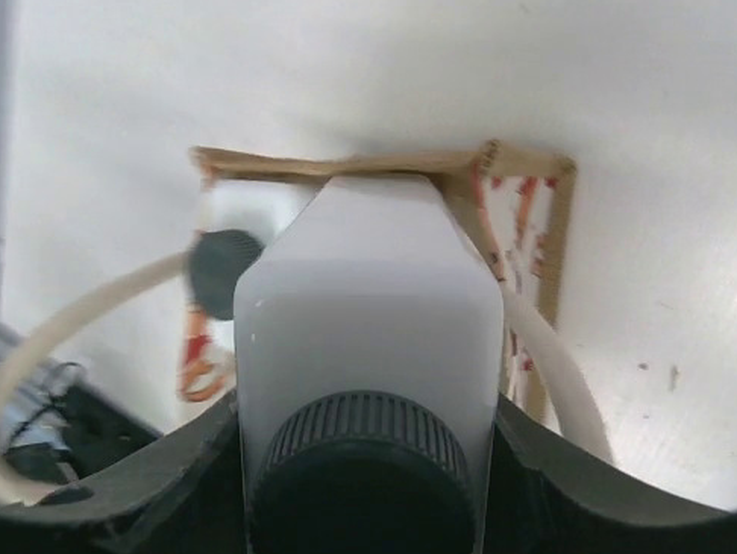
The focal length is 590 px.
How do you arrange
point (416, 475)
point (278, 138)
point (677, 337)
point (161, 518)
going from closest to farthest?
point (161, 518) < point (416, 475) < point (677, 337) < point (278, 138)

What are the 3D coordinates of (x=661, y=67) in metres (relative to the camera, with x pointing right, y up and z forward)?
(0.149, 0.106, 0.304)

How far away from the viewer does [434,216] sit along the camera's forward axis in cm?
15.3

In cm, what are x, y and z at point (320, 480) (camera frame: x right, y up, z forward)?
(-0.7, -3.2, 9.0)

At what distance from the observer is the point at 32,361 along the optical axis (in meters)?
0.206

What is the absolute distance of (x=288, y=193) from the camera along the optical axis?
0.761 feet

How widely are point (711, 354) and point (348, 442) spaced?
0.287m

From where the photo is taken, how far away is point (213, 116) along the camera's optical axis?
1.471 feet

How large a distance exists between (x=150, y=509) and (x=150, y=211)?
0.463 m

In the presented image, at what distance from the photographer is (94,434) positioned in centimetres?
54.1

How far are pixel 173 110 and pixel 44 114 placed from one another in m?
0.163

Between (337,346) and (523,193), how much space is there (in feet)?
0.667

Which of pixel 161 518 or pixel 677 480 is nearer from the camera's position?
pixel 161 518

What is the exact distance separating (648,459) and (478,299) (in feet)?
0.937

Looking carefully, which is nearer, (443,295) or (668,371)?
(443,295)

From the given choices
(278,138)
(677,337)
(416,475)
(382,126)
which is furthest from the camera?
(278,138)

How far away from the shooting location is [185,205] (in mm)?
475

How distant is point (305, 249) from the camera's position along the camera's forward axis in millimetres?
111

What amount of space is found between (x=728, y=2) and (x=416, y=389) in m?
0.289

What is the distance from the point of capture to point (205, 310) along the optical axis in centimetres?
23.3

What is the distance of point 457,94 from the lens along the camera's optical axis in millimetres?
357

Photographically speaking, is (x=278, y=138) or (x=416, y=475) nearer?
(x=416, y=475)

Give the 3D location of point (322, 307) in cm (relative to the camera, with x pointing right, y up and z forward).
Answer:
(-0.8, -0.5, 10.3)
